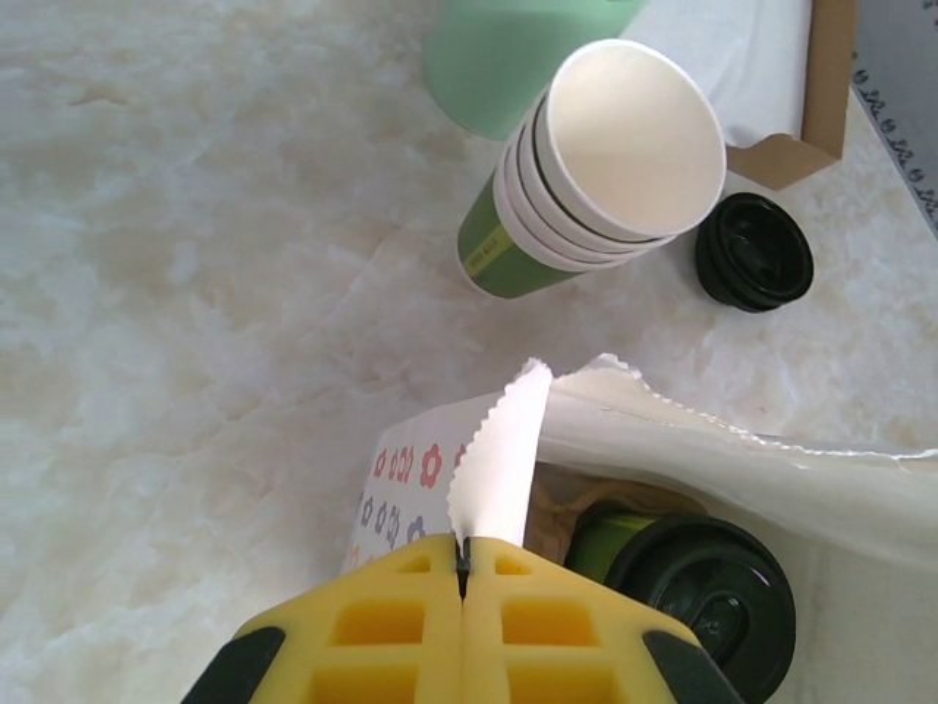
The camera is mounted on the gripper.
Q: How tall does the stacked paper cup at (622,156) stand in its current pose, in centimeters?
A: ~15.8 centimetres
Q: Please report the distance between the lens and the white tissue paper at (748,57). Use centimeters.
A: ~46.5 centimetres
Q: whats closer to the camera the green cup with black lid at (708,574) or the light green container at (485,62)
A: the green cup with black lid
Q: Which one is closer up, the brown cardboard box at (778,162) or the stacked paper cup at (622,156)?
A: the stacked paper cup
